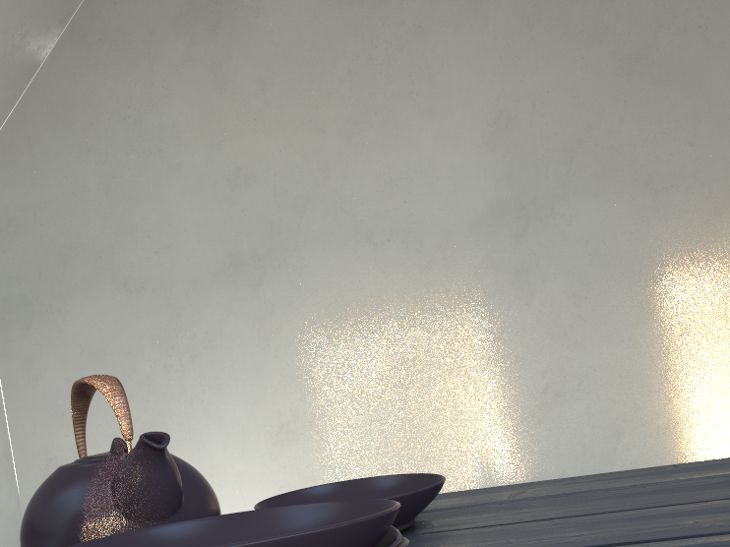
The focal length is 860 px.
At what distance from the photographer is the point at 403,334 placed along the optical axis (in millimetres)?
4181

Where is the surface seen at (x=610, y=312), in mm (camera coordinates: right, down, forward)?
(1124, 185, 4041)

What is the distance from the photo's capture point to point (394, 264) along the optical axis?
422 centimetres

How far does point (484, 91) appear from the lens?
166 inches

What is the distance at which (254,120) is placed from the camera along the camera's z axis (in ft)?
14.4

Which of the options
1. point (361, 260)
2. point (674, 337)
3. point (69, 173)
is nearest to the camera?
point (674, 337)

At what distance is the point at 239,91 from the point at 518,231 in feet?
5.07

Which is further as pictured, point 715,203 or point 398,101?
point 398,101

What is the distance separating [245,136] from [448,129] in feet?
3.29

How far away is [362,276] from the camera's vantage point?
13.9 ft

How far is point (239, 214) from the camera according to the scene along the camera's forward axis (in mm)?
4368

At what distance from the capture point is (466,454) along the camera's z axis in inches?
161

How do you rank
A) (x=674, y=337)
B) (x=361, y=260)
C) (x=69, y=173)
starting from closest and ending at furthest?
(x=674, y=337), (x=361, y=260), (x=69, y=173)

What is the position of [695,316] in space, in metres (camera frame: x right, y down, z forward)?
(1.48, 0.20, 3.98)

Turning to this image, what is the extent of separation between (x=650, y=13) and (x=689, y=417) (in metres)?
1.83

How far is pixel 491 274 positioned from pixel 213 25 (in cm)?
186

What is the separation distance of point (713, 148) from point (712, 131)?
0.24ft

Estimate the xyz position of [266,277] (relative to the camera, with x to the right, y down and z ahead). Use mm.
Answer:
(-494, 23, 4316)

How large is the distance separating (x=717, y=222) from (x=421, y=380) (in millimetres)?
1500

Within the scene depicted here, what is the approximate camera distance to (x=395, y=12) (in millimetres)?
4333

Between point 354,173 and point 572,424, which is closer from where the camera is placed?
point 572,424

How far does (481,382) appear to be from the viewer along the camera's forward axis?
4.10 meters
